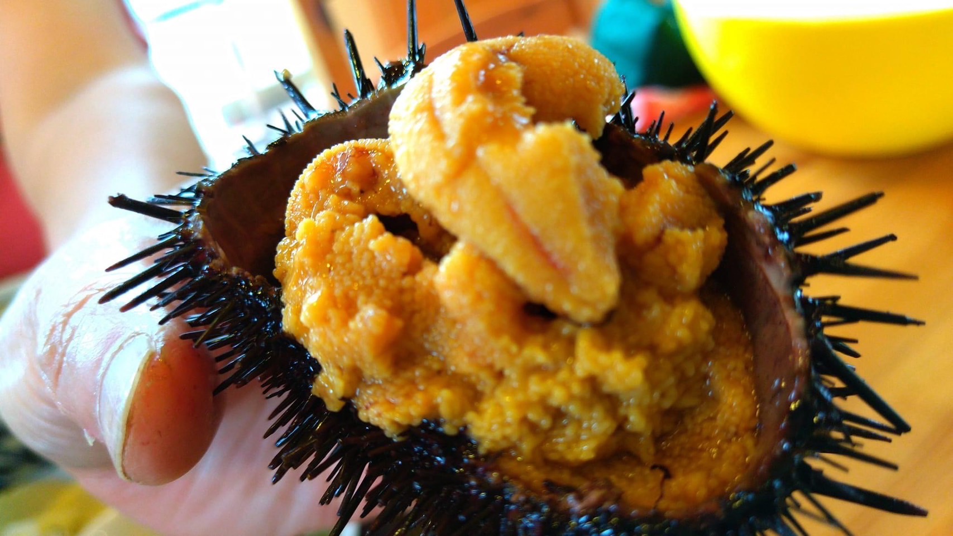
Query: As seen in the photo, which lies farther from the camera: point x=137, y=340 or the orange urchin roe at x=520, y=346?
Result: Point x=137, y=340.
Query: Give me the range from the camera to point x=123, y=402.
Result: Roughly 9.9 centimetres.
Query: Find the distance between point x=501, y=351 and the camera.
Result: Roughly 6.9 centimetres.
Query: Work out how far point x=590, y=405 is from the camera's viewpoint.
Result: Roughly 7.2 centimetres.
